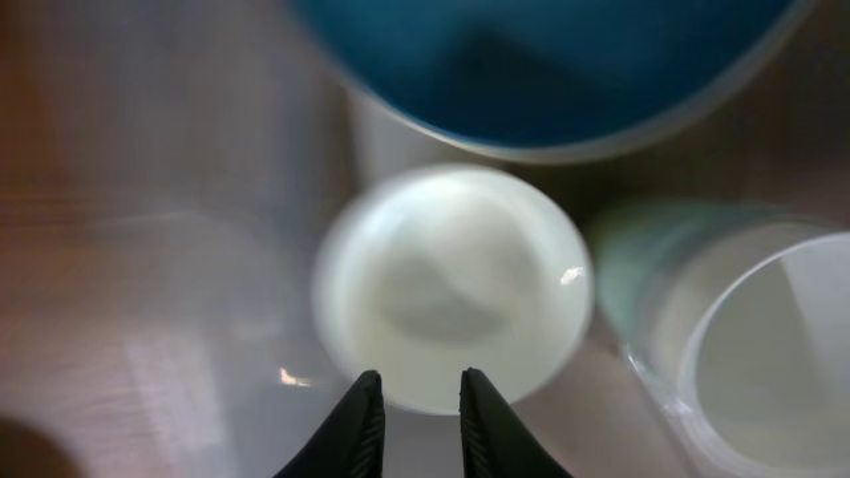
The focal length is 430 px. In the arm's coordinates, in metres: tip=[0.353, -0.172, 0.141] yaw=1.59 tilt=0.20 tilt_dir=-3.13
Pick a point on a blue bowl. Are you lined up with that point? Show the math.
Blue bowl: pixel (514, 73)
Spot straight below the gripper: (423, 234)
Gap right in the picture ≈ 0.041 m
Gap up in the picture ≈ 0.081 m
Picture right, in the arm's axes = (cos(yaw), sin(yaw)) = (cos(1.59), sin(1.59)) = (-0.019, 1.000)
Picture up, in the arm's axes = (-sin(yaw), cos(yaw)) = (-1.000, -0.019)
Move = gap right × picture right + gap up × picture up = 0.041 × (-0.019, 1.000) + 0.081 × (-1.000, -0.019) = (-0.082, 0.039) m
Target = tip + move = (0.353, -0.172) + (-0.082, 0.039) = (0.271, -0.133) m
Length of the move = √((-0.082)² + 0.039²) = 0.091 m
Lined up (within 0.02 m)? 0.091 ≥ 0.02, so no
